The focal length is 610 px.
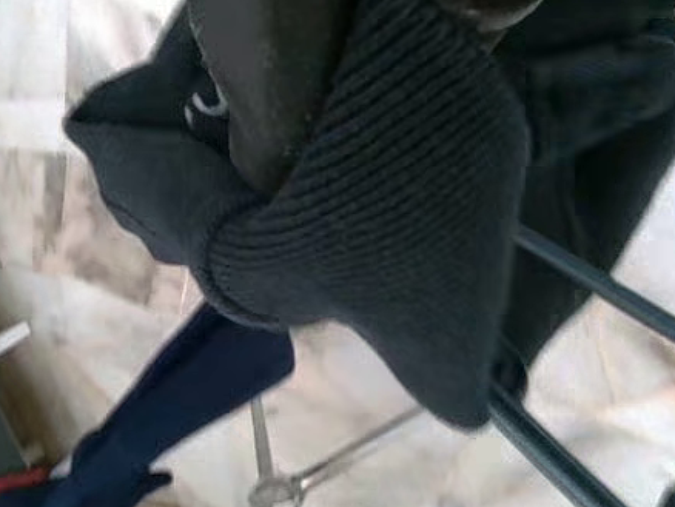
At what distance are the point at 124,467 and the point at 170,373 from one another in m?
0.077

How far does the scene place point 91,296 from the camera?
137.0 centimetres

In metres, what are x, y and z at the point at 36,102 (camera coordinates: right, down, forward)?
(-0.613, -0.309, 1.199)

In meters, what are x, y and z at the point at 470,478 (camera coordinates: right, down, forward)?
(0.232, 0.394, 1.106)

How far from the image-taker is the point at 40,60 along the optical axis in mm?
1145

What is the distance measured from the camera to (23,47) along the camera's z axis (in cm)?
115.2

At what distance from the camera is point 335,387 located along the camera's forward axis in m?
1.152

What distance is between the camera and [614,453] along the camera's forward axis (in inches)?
38.98

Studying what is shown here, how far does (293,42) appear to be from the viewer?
81mm

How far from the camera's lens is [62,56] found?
44.04 inches

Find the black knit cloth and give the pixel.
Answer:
(402,194)

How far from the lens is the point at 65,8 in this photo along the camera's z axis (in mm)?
1068

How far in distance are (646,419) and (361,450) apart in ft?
1.379

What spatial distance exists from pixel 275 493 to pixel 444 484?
37.6 centimetres
